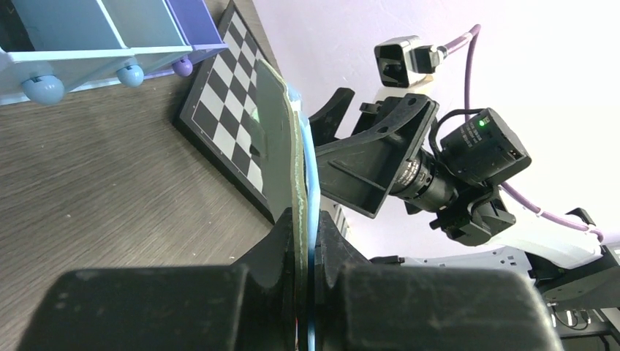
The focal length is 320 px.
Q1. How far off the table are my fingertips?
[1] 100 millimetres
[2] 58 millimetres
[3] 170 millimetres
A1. 3

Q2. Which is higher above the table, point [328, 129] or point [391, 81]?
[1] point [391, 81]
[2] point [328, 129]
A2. 1

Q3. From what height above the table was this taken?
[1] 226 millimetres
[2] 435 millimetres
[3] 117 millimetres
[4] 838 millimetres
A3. 1

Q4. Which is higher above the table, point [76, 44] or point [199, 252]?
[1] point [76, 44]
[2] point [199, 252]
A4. 1

